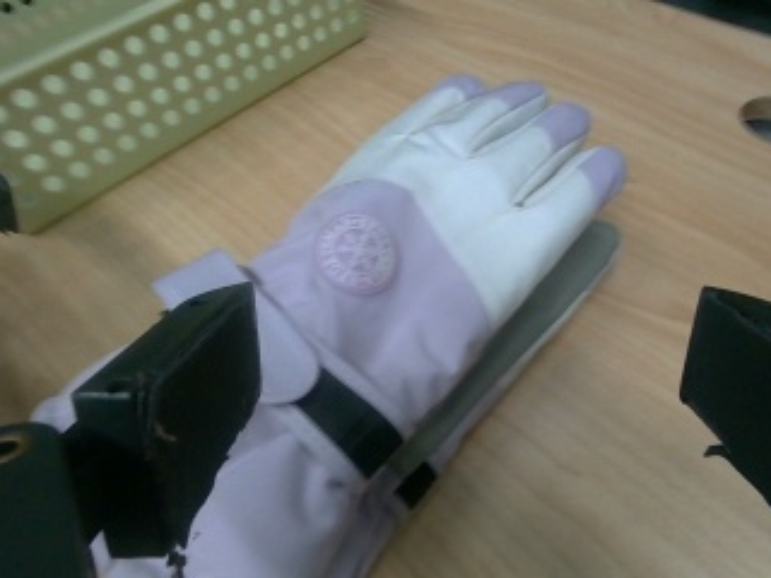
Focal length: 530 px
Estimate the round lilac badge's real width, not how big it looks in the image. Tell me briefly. Somewhere near 2.6 cm.
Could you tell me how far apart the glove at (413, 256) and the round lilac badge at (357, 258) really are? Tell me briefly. approx 2.0 cm
